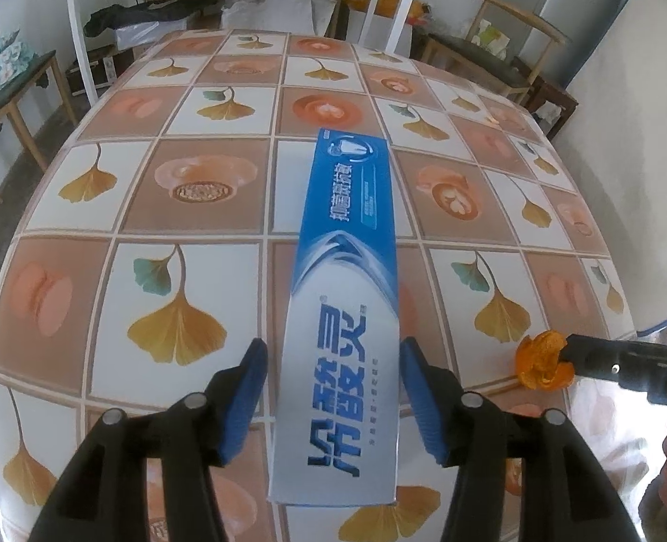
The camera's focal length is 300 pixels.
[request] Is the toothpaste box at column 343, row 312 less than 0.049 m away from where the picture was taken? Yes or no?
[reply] no
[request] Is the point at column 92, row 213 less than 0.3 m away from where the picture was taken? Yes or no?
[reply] yes
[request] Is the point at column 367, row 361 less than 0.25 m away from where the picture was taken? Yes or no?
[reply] yes
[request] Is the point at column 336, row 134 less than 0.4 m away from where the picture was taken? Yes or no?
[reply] yes
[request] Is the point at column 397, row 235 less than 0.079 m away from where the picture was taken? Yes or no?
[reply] no
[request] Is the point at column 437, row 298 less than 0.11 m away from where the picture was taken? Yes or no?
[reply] no
